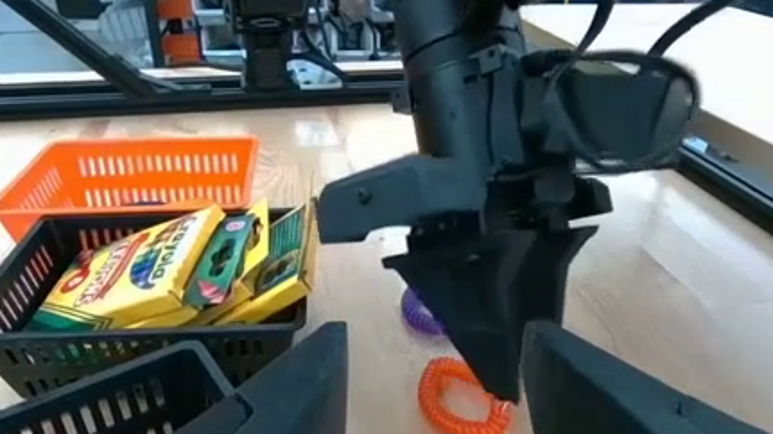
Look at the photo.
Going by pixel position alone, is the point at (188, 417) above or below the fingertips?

Below

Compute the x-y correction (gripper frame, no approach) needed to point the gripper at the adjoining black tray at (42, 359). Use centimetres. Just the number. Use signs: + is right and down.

-16.3, 8.4

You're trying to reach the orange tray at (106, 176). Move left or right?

left

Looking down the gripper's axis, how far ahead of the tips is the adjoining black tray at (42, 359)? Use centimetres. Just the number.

13.0

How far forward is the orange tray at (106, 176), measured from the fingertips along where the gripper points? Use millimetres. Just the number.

333

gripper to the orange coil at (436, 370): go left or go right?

right

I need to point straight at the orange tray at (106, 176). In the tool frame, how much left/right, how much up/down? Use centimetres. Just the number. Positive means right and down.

-21.8, 4.9

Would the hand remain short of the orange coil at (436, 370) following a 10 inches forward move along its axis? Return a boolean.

False

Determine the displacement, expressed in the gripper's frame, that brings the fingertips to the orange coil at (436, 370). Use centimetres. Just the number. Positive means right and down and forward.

2.0, 11.6, 17.2

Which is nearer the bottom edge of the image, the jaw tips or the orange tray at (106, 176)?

The jaw tips

